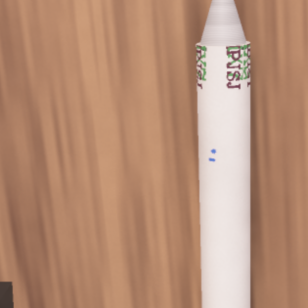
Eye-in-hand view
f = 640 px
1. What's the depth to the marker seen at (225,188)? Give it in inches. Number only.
7.6
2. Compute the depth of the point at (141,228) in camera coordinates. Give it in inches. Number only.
8.4
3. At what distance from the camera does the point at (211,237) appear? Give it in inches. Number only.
7.8
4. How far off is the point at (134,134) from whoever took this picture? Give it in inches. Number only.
8.1
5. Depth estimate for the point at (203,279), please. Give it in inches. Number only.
8.1
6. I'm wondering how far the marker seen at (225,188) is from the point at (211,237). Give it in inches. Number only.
0.7
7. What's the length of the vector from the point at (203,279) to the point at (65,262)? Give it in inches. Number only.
1.9
